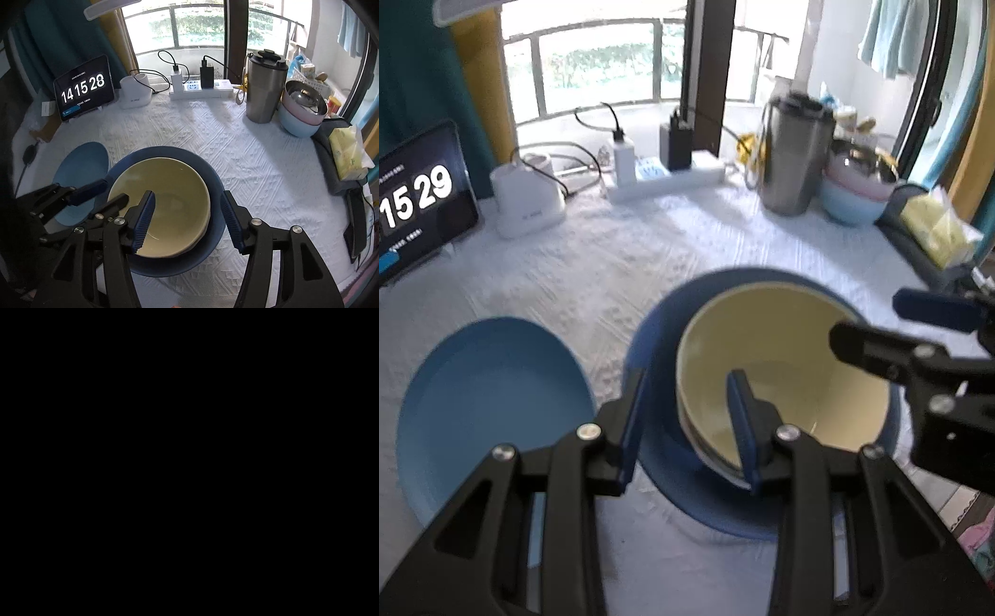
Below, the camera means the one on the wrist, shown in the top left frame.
Give me the range from the camera to the dark blue plate at x=213, y=180.
(A) 5.0 cm (B) 16.6 cm (C) 9.1 cm (D) 2.7 cm
(B) 16.6 cm
What's the straight distance from the white textured cloth at x=237, y=147 over to the cream bowl at x=161, y=204?
(A) 18.9 cm (B) 10.1 cm
(A) 18.9 cm
What's the depth to the cream bowl at x=161, y=204?
(A) 19.1 cm (B) 9.0 cm
(A) 19.1 cm
How far do you reckon the dark blue plate at x=213, y=180 is from the steel jug at x=264, y=88?
(A) 10.8 cm (B) 22.1 cm
(B) 22.1 cm
Say whether pixel x=272, y=202 sits closer to the lens than pixel x=151, y=242 does.
(A) Yes (B) No
(B) No
Would the white textured cloth at x=237, y=147 be more than 63 cm from the camera in this shot?
(A) Yes (B) No
(B) No
